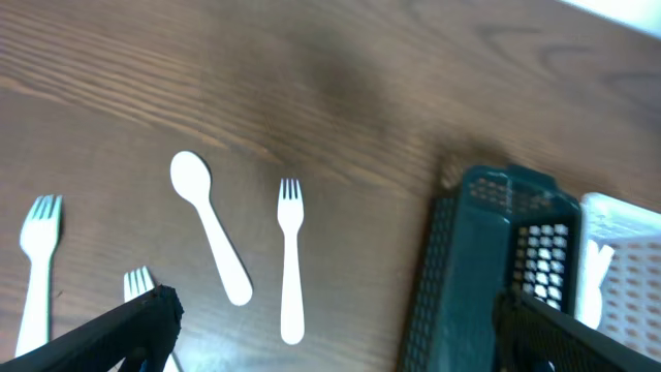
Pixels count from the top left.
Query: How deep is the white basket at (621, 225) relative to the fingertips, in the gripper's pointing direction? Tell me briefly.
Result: 23.4 cm more.
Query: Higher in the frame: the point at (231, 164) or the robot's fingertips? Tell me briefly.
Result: The point at (231, 164) is higher in the frame.
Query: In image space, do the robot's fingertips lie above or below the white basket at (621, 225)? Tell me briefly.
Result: In the picture, the robot's fingertips are below the white basket at (621, 225).
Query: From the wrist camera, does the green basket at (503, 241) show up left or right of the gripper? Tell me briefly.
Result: Right, I think.
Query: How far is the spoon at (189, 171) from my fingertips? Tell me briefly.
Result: 28.1 cm, roughly.
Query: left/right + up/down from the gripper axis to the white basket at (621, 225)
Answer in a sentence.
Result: Move 31.2 cm right and 12.4 cm down.
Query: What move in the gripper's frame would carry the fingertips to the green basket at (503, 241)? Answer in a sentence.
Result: Go 19.5 cm right, 15.3 cm down and 24.6 cm forward.
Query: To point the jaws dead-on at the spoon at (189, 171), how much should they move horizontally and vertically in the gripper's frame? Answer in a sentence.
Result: The sideways and vertical offset from the gripper's axis to the spoon at (189, 171) is 14.3 cm left and 6.0 cm down.
